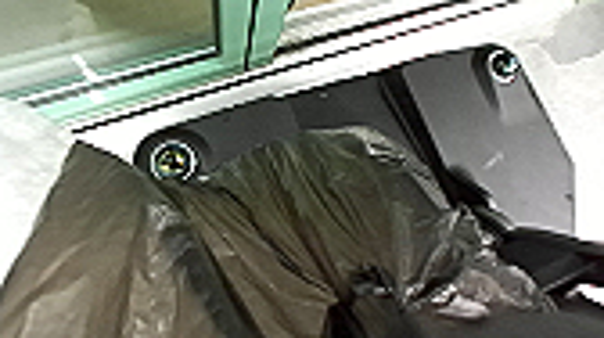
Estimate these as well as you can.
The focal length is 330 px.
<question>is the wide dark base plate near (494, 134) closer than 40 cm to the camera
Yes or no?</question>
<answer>No</answer>
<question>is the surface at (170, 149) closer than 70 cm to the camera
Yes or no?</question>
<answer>Yes</answer>
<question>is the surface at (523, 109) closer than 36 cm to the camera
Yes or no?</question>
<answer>No</answer>
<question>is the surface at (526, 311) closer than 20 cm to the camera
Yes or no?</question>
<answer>Yes</answer>
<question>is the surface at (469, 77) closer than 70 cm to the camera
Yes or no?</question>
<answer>Yes</answer>
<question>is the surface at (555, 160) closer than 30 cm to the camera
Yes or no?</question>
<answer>No</answer>
